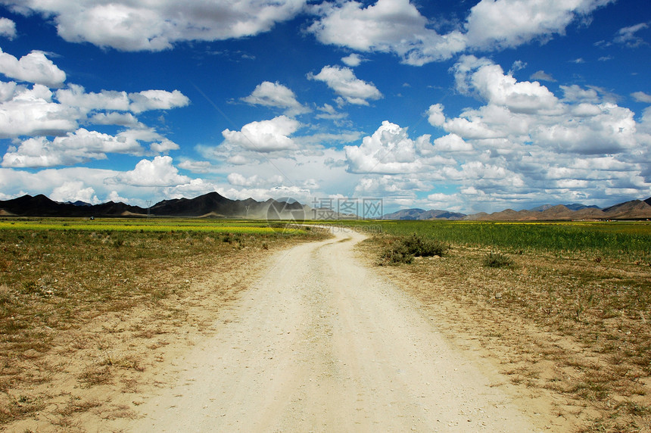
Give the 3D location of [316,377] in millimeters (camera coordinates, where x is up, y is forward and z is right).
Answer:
(-2646, 5930, -156)

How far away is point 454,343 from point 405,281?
315 inches

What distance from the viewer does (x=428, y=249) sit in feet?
82.6

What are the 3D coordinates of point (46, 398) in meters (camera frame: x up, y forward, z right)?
(-2.60, 5.15, -3.99)

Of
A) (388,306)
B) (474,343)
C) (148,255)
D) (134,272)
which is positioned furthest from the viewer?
(148,255)

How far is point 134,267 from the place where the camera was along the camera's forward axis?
16969mm

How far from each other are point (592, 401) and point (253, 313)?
25.4 feet

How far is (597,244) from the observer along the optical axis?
101 feet

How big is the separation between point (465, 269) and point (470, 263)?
262cm

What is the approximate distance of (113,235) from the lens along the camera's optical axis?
40.7m

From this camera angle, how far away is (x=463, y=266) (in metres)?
19.4

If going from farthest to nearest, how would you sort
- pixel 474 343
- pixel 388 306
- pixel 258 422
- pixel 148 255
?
pixel 148 255 > pixel 388 306 > pixel 474 343 > pixel 258 422

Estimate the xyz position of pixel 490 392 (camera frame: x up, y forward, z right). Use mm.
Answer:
(-2694, 5520, 2532)

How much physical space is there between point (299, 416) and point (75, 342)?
563 cm

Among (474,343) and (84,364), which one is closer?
(84,364)

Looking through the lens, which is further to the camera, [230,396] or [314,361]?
[314,361]

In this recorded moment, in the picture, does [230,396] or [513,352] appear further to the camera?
[513,352]

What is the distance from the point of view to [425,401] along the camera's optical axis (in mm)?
5148

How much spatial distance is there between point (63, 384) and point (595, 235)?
162ft

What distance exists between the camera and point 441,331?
28.6ft

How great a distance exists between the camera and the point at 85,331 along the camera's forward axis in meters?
8.21

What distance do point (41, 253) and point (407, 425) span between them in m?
22.0

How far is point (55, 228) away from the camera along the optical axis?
52.5m
